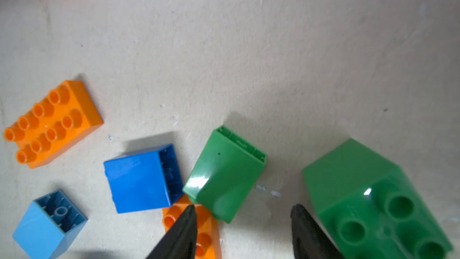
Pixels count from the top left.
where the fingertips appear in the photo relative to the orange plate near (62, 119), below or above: below
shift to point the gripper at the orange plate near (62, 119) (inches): left: 4.6, up: 1.4
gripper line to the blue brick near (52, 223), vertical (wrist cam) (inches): down: 1.0
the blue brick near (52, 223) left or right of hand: left
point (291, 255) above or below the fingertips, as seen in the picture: below
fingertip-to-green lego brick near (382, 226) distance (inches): 2.4
